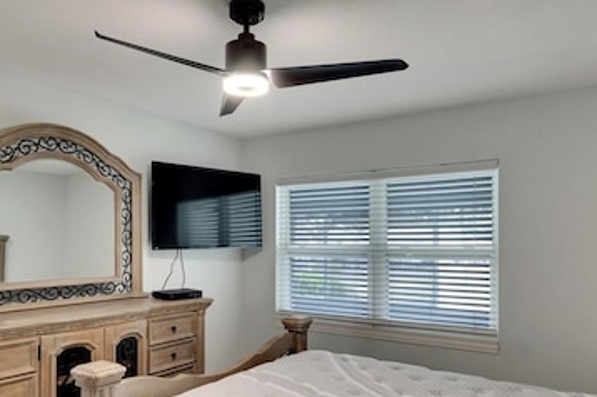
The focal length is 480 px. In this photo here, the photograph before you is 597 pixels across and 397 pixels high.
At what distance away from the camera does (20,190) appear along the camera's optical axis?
2.65 m

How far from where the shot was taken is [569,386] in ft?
9.67

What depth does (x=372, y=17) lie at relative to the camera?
2091 mm

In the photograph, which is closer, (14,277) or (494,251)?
(14,277)

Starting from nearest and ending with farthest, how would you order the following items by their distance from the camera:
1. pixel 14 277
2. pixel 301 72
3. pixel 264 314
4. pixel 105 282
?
pixel 301 72
pixel 14 277
pixel 105 282
pixel 264 314

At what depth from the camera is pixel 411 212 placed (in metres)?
3.64

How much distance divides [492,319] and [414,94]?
5.25ft

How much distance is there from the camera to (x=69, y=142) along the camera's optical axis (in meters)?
2.89

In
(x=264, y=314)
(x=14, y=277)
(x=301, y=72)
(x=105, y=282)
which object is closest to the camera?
(x=301, y=72)

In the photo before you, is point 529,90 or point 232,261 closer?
point 529,90

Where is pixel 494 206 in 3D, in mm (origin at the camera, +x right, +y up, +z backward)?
(1333, -63, -3329)

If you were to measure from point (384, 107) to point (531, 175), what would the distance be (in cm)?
107

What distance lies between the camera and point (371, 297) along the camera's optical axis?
3742mm

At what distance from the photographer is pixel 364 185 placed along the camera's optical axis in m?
3.86

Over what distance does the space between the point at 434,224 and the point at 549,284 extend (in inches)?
33.2

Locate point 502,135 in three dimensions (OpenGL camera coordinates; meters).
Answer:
(1.36, 0.40, -3.30)

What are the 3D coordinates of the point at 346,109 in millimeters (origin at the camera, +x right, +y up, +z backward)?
(331, 624, -3492)

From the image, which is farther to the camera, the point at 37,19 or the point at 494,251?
the point at 494,251

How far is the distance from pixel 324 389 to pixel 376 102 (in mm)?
1976

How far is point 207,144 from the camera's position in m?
4.07

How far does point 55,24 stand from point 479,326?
10.1 ft

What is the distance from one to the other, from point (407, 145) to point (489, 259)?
1008 mm

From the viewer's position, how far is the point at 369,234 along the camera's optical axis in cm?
381
